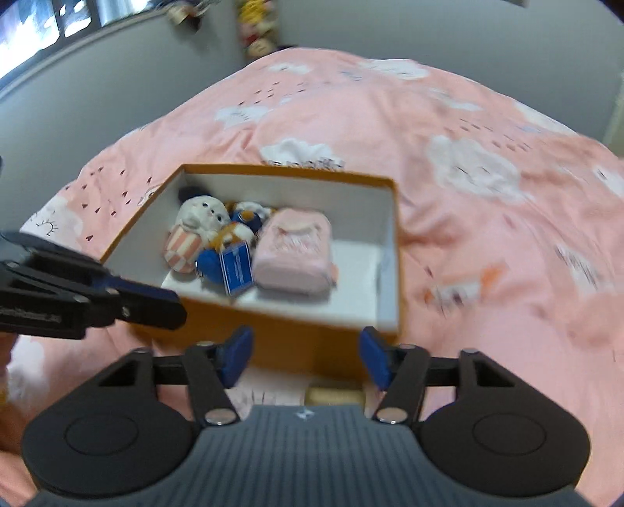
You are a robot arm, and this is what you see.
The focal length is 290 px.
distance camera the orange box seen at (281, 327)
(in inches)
8.8 inches
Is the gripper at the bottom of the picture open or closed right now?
The gripper is open, with its two fingers spread wide apart.
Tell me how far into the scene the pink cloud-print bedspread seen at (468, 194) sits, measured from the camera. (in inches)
15.7 inches
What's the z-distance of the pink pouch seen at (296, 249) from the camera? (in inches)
13.2 inches
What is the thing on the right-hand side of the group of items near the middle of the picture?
It is a small, soft-looking pink pouch or bag.
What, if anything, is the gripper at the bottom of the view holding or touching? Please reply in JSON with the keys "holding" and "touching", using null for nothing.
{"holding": null, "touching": null}
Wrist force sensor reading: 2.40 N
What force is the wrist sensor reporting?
2.40 N
